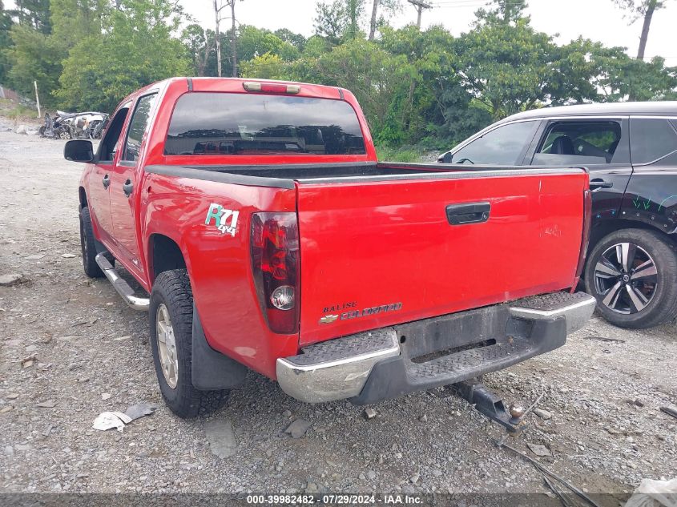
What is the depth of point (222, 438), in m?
2.887
